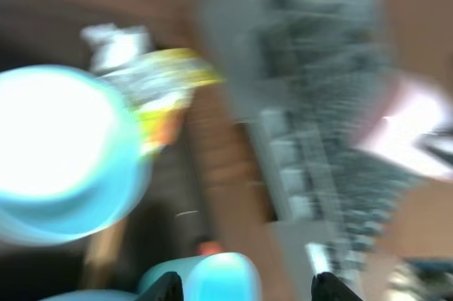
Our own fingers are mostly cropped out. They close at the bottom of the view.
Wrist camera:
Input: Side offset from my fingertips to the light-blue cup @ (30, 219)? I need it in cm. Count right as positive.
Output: -15.2
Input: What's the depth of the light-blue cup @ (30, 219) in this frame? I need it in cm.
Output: 22.0
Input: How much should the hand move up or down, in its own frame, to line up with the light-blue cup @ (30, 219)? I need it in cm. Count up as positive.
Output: -5.1
